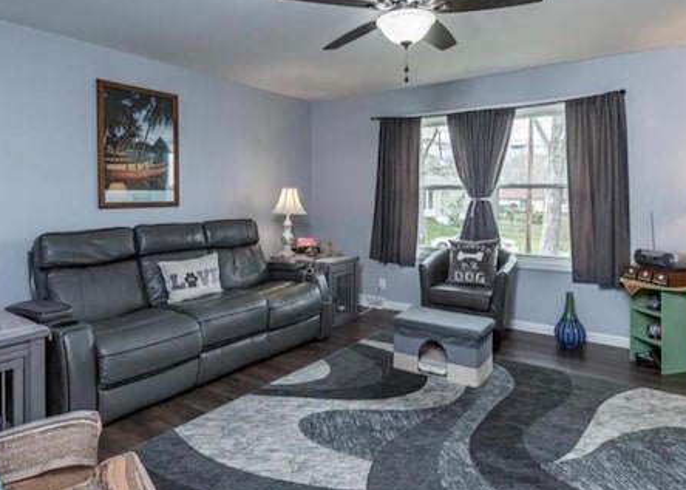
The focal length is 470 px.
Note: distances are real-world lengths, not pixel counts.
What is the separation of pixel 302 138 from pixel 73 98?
8.34 feet

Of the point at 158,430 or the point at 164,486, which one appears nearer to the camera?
the point at 164,486

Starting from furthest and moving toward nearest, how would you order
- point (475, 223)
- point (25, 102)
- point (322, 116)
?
1. point (322, 116)
2. point (475, 223)
3. point (25, 102)

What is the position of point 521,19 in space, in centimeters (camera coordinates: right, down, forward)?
(113, -143, 285)

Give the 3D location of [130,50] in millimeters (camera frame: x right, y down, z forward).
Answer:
(-1638, -1514, 3592)

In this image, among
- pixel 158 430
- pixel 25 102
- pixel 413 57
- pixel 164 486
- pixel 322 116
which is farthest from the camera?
pixel 322 116

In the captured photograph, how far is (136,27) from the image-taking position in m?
3.08

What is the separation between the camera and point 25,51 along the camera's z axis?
122 inches

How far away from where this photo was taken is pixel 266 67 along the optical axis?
4.01 m

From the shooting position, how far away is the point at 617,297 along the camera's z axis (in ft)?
12.7

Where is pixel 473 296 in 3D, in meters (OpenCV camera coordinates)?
(1.05, 0.40, 3.79)

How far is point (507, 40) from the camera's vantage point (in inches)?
128

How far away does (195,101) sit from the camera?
13.8 ft

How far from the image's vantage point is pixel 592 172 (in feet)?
12.5

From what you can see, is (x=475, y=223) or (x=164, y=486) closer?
(x=164, y=486)

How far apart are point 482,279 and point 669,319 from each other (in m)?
1.34

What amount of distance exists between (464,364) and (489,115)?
2.33 metres

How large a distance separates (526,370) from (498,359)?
0.85 ft

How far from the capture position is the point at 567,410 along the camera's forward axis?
2.79 metres

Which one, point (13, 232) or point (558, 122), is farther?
point (558, 122)

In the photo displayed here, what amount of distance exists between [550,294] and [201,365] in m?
2.97

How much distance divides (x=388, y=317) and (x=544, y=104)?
2.49m

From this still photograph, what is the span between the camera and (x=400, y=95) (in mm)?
4862
